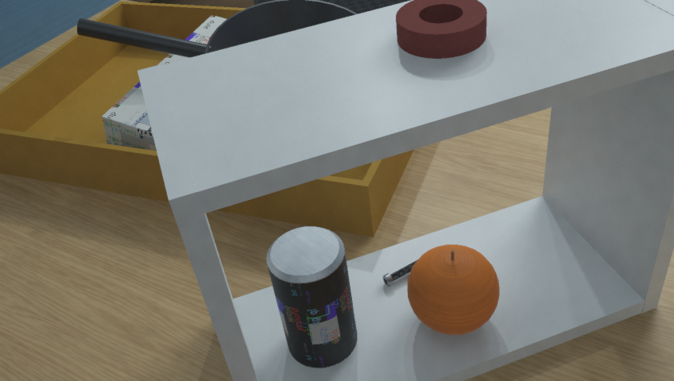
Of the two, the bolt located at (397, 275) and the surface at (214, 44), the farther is the surface at (214, 44).
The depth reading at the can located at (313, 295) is 54.8 centimeters.
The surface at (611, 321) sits 63.3 centimeters from the camera.
